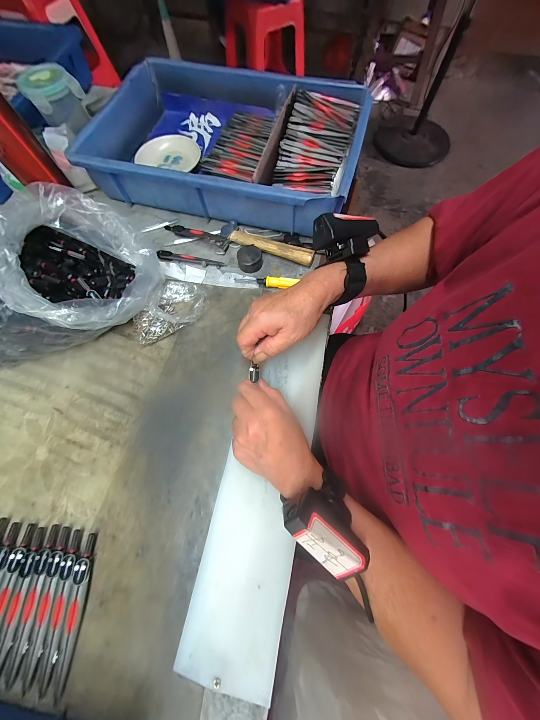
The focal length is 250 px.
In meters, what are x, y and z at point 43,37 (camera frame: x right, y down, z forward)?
(-0.501, -0.713, 0.546)

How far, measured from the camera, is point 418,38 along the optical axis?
1.52m

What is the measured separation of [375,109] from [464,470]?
2.38 meters

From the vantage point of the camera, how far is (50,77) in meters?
0.41

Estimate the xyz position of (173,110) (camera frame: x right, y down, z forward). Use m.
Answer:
(-0.208, -0.538, 0.531)

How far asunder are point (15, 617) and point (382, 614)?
13.76 inches

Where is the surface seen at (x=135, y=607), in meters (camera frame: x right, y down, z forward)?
(-0.136, 0.250, 0.249)

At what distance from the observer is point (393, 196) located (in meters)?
1.32

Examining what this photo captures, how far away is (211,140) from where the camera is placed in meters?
0.51

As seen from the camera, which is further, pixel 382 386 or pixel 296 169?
pixel 296 169

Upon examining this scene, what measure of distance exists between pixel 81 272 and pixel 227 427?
0.30m

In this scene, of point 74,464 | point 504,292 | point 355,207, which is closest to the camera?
point 504,292

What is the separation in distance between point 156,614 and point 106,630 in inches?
2.06

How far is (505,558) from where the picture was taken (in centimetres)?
13.8

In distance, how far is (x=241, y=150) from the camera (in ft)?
1.48

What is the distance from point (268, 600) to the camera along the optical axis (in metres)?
0.24

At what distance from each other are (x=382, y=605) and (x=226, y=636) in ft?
0.49

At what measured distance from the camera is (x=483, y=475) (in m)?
0.15

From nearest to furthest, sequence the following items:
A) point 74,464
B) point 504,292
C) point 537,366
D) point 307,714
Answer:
point 537,366, point 504,292, point 307,714, point 74,464

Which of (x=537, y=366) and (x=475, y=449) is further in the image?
(x=475, y=449)

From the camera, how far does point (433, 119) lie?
158.4 cm

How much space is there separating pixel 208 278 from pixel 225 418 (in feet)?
0.72

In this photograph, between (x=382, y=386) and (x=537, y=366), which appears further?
(x=382, y=386)
